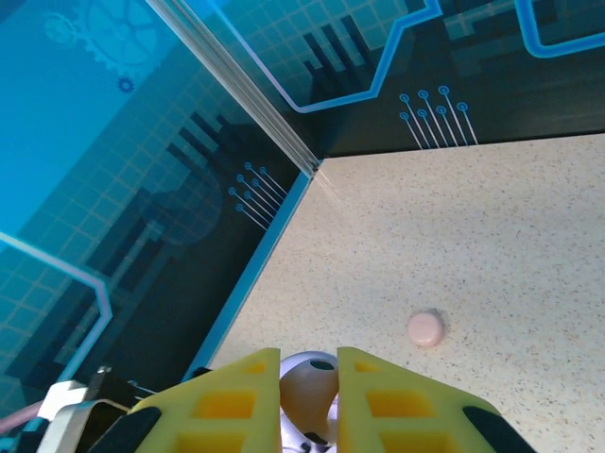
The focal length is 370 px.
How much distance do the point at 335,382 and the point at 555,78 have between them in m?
0.585

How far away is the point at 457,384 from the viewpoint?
0.458m

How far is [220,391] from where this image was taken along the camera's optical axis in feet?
0.232

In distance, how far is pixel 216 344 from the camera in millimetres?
779

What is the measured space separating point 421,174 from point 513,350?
364mm

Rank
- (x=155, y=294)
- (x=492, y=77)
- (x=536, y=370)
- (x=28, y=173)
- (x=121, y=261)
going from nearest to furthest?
(x=536, y=370) → (x=492, y=77) → (x=28, y=173) → (x=121, y=261) → (x=155, y=294)

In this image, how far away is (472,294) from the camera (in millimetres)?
512

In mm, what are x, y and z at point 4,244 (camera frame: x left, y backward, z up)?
(471, -575, -23)

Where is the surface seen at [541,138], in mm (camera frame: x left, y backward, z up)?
(-383, -591, 149)

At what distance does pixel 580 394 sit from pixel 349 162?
609 mm

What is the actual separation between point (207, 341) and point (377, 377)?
808 mm

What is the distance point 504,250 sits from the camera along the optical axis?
52.0 cm

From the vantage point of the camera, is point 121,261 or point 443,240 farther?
point 121,261

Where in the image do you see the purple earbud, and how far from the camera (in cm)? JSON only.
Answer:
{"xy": [307, 387], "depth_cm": 9.2}

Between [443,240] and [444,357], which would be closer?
[444,357]

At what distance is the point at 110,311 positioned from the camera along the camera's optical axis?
688 mm

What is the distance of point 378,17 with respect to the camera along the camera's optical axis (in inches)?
21.68

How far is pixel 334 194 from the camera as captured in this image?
828 millimetres
